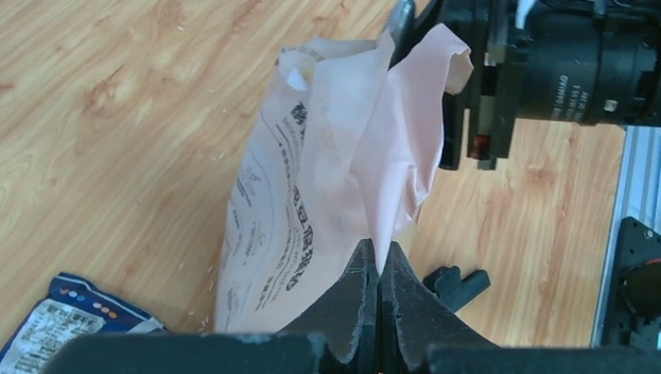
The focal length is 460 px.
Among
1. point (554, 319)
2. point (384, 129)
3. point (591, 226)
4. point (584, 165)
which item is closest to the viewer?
point (384, 129)

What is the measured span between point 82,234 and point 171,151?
99mm

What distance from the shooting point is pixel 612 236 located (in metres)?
0.543

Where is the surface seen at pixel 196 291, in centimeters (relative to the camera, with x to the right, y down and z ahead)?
(-11.0, 8.7, 39.3)

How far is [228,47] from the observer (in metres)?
0.491

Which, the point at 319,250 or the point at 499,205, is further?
the point at 499,205

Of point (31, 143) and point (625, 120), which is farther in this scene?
point (31, 143)

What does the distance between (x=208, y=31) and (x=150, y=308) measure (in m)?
0.281

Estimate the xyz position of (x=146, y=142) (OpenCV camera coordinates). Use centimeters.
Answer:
(-16.2, -3.9, 43.0)

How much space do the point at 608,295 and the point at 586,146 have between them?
0.204 m

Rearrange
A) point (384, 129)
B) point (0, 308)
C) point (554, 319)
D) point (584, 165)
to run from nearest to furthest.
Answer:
point (384, 129), point (0, 308), point (554, 319), point (584, 165)

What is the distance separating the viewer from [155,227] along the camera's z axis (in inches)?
15.94

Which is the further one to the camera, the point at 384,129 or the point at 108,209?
the point at 108,209

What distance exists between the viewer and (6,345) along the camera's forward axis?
1.082ft

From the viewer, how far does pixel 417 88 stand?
15.8 cm

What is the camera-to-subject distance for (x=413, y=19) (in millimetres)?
234

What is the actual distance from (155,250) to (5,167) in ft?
0.430

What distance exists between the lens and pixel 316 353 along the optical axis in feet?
0.112

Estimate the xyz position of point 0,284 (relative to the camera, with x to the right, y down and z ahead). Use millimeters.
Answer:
(-240, 71, 362)

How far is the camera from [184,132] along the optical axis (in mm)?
444

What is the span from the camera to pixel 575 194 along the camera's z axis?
0.551 m

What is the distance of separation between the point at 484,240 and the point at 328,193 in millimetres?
352
